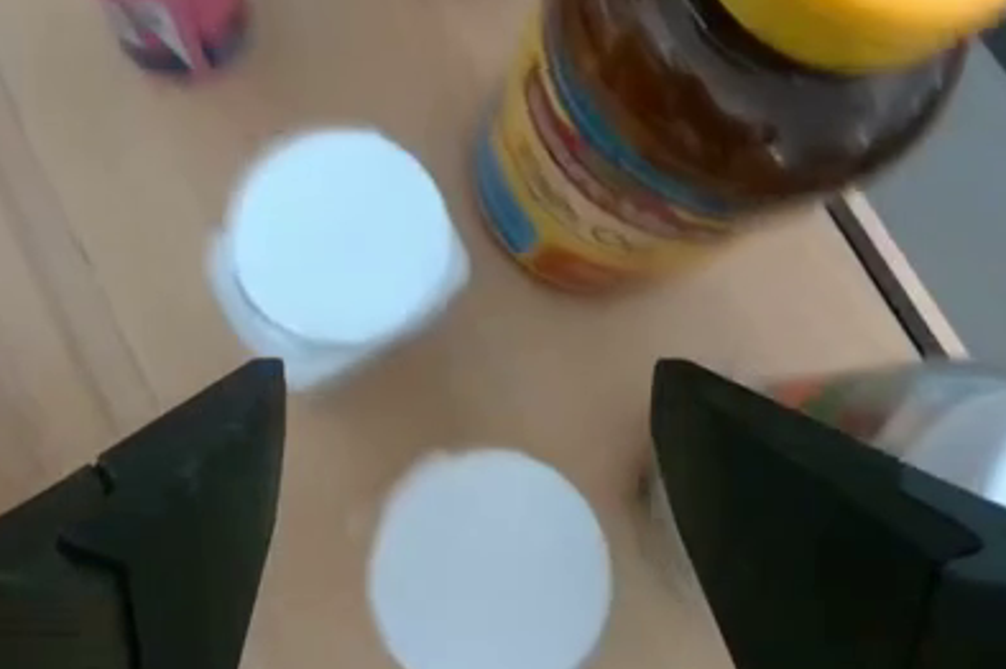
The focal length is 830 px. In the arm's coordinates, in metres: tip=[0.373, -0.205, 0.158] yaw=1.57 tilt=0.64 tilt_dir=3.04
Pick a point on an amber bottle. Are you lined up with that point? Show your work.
Amber bottle: at (739, 67)
Spot straight below the gripper: (409, 437)
Offset right in the image ≈ 0.042 m
Offset up in the image ≈ 0.050 m
Image right, in the arm's axes = (cos(yaw), sin(yaw)) = (cos(1.57), sin(1.57)) = (0.001, 1.000)
Image up, in the arm's axes = (-sin(yaw), cos(yaw)) = (-1.000, 0.001)
Move = offset right · image right + offset up · image up = 0.042 · (0.001, 1.000) + 0.050 · (-1.000, 0.001) = (-0.050, 0.042) m
New position = tip + move = (0.373, -0.205) + (-0.050, 0.042) = (0.323, -0.163) m
Length of the move = √((-0.050)² + 0.042²) = 0.065 m
Lined up (within 0.02 m)? 0.065 ≥ 0.02, so no
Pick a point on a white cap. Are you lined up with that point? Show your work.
White cap: at (488, 552)
Spot straight below the gripper: (409, 437)
Offset right in the image ≈ 0.010 m
Offset up in the image ≈ -0.025 m
Image right, in the arm's axes = (cos(yaw), sin(yaw)) = (cos(1.57), sin(1.57)) = (0.001, 1.000)
Image up, in the arm's axes = (-sin(yaw), cos(yaw)) = (-1.000, 0.001)
Move = offset right · image right + offset up · image up = 0.010 · (0.001, 1.000) + (-0.025) · (-1.000, 0.001) = (0.025, 0.010) m
New position = tip + move = (0.373, -0.205) + (0.025, 0.010) = (0.398, -0.195) m
Length of the move = √(0.025² + 0.010²) = 0.027 m
Lined up (within 0.02 m)? 0.027 ≥ 0.02, so no
